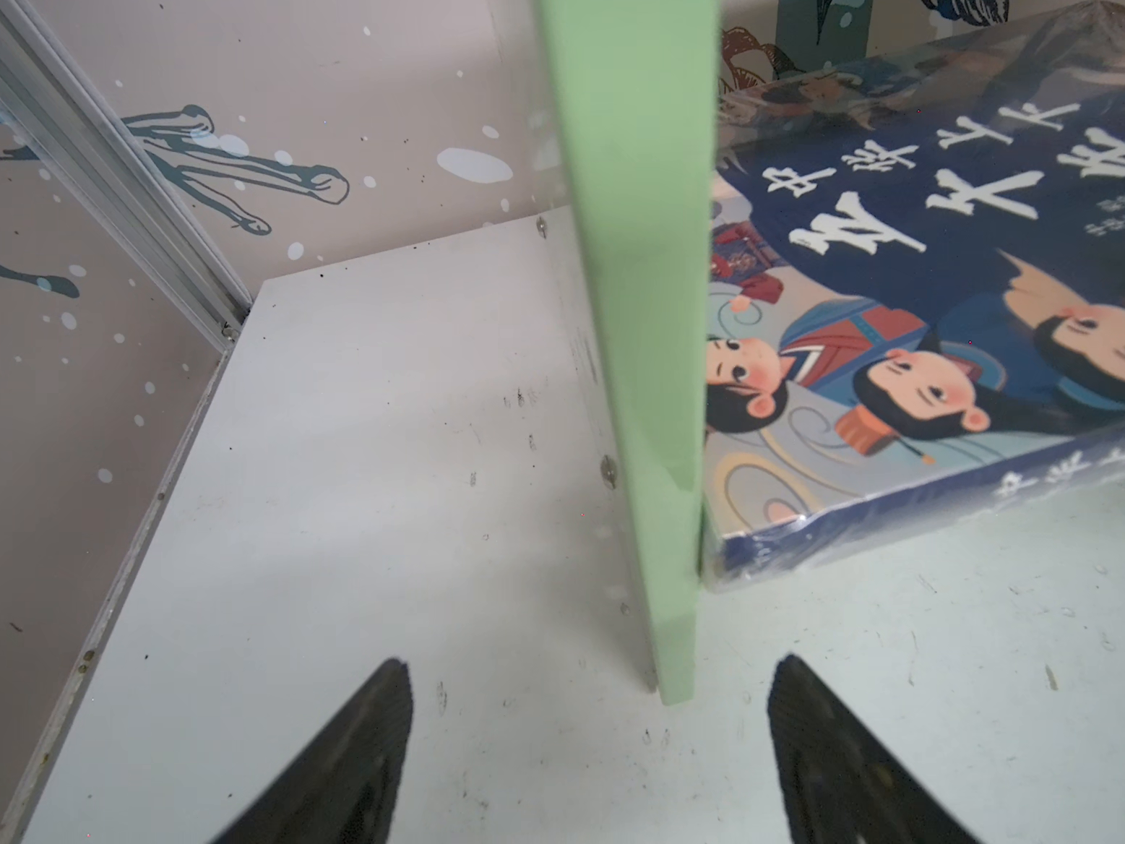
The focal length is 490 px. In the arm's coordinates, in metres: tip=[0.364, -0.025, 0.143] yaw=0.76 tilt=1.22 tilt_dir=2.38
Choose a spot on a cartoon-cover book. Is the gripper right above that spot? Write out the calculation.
Cartoon-cover book: pixel (997, 297)
Spot straight below the gripper: (636, 785)
Offset right in the picture ≈ 0.101 m
Offset up in the picture ≈ 0.064 m
Picture right, in the arm's axes = (cos(yaw), sin(yaw)) = (cos(0.76), sin(0.76)) = (0.725, 0.689)
Picture up, in the arm's axes = (-sin(yaw), cos(yaw)) = (-0.689, 0.725)
Move = offset right × picture right + offset up × picture up = 0.101 × (0.725, 0.689) + 0.064 × (-0.689, 0.725) = (0.029, 0.116) m
New position = tip + move = (0.364, -0.025) + (0.029, 0.116) = (0.393, 0.091) m
Distance to move = √(0.029² + 0.116²) = 0.120 m
Lined up (within 0.02 m)? 0.120 ≥ 0.02, so no
